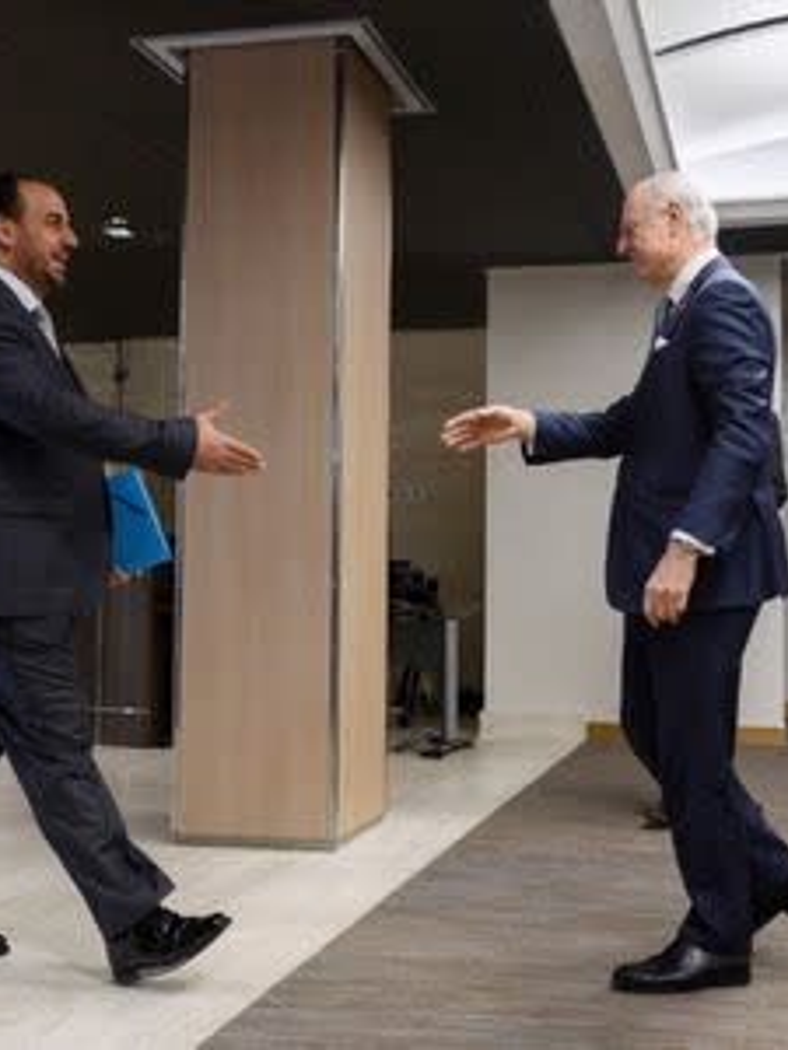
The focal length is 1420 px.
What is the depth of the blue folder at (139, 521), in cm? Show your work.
Endpoints: (130, 466), (136, 576)
Real size ≈ 23.5 cm
Size in pixels = √((136 - 130)² + (576 - 466)²) = 110 px
Distance = focal length × real size / size in pixels = 1420 × 23.5 / 110 = 303.4 cm
